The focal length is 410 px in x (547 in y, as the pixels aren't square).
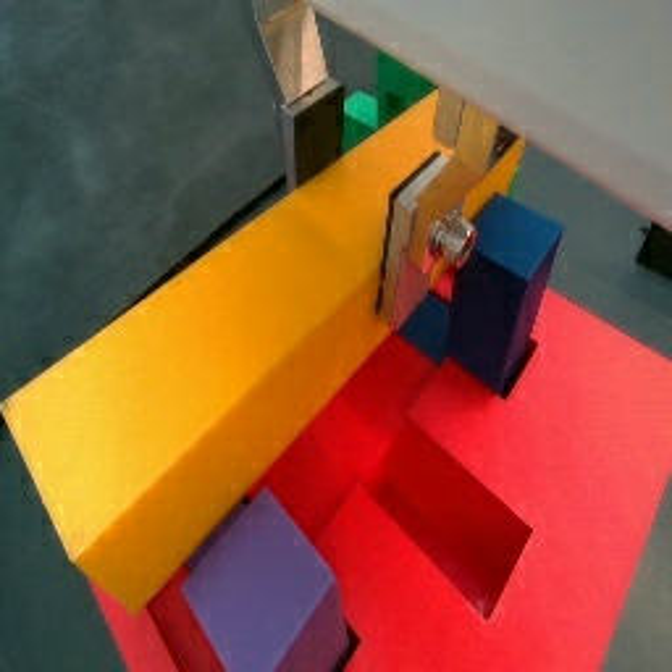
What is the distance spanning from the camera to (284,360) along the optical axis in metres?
0.106

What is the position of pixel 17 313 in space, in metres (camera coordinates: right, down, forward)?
(-0.219, -0.013, 0.286)

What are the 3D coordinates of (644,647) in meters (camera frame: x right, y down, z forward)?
(0.140, 0.102, 0.181)

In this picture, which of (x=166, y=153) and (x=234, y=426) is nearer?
(x=234, y=426)

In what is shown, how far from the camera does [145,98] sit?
0.331 meters

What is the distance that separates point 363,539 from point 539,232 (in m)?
0.115

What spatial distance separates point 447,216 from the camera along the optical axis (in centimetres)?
10.7

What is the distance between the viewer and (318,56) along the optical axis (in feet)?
0.425

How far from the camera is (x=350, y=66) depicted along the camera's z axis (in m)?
0.431

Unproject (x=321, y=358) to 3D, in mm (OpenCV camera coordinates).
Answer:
(-2, 4, 121)

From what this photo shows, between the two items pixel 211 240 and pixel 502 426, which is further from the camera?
pixel 211 240

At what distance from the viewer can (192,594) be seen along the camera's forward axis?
4.20 inches

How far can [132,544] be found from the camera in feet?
0.304

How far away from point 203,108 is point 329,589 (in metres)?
0.335

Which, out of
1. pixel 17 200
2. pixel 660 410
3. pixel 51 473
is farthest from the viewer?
pixel 17 200

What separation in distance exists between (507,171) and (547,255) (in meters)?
0.038

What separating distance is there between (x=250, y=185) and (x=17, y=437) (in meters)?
0.304

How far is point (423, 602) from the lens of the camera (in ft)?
0.491

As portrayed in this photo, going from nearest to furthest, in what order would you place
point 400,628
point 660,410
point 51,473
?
point 51,473 < point 400,628 < point 660,410

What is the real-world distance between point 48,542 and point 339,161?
0.760 ft

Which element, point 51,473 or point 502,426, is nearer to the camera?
point 51,473

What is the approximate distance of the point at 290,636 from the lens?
0.100 meters

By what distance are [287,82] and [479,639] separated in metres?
0.153
